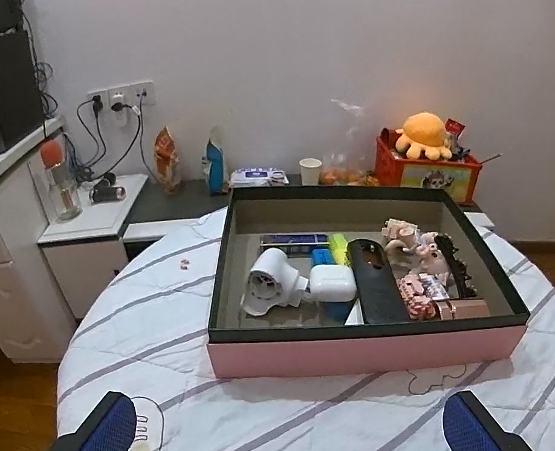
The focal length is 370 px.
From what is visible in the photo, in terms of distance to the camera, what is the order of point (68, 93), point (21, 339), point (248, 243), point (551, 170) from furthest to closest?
1. point (551, 170)
2. point (68, 93)
3. point (21, 339)
4. point (248, 243)

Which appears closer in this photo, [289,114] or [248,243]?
[248,243]

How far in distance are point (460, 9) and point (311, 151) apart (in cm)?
76.8

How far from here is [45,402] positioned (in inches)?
37.98

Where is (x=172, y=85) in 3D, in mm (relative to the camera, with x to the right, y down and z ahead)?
(-349, -482, 1167)

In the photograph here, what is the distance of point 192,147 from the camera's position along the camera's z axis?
1284mm

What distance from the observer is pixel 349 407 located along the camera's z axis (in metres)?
0.265

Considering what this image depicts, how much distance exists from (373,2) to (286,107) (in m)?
0.477

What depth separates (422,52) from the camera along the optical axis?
1.124 m

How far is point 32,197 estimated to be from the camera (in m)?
0.988

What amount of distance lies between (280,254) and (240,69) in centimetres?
97.8

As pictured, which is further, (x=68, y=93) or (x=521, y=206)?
(x=521, y=206)

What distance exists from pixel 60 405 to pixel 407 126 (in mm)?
1174

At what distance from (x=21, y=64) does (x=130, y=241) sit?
72.4cm

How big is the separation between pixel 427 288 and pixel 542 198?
155.3cm

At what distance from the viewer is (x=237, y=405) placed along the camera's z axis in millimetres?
268

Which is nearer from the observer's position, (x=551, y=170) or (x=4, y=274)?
(x=4, y=274)

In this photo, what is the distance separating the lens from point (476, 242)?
0.373 meters

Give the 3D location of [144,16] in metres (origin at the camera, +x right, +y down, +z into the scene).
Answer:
(-0.425, -0.698, 1.028)

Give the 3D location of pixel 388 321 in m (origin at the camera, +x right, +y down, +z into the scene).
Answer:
(0.090, 0.076, 0.286)

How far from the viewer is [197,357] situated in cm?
31.0

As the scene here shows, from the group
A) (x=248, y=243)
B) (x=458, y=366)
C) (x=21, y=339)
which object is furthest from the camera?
(x=21, y=339)

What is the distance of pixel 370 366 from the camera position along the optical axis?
28.8cm
